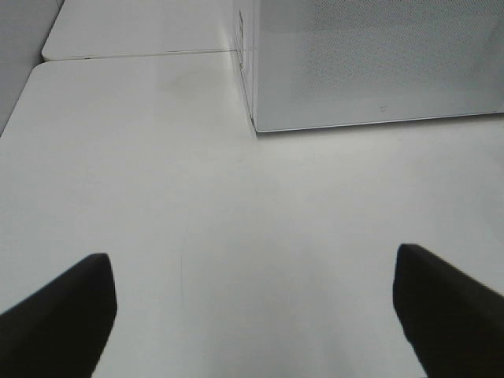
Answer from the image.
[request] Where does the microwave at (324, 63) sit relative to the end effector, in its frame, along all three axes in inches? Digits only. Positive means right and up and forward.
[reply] (3.7, 1.1, 14.7)
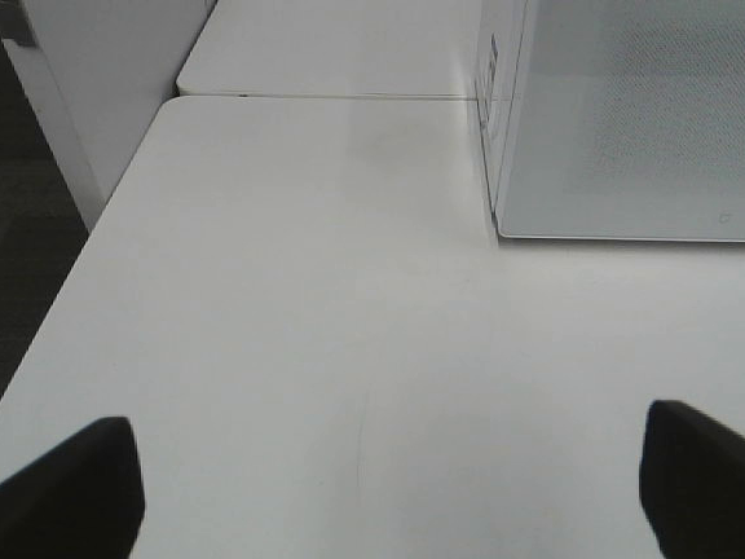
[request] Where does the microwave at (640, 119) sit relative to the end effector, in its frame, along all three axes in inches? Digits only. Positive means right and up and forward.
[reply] (7.2, 0.8, 13.8)
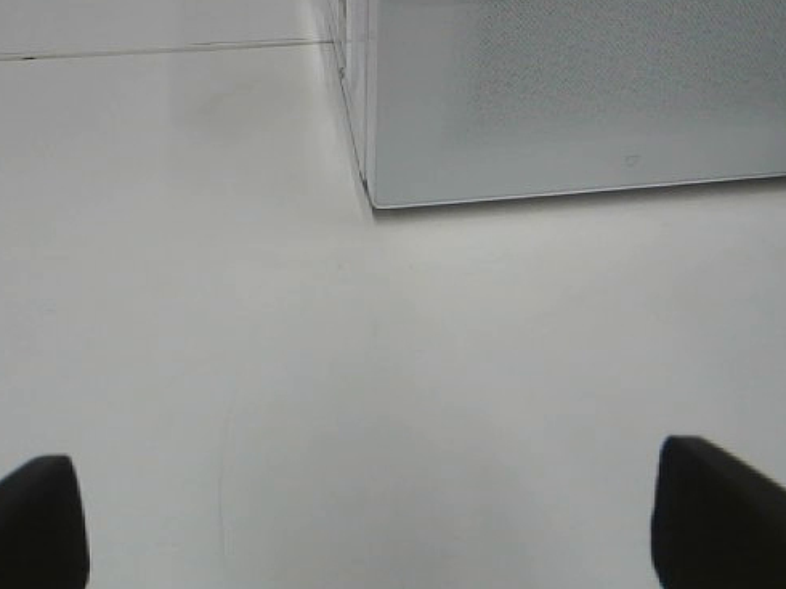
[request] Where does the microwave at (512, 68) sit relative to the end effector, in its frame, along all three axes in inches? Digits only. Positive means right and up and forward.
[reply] (3.7, 1.1, 14.8)
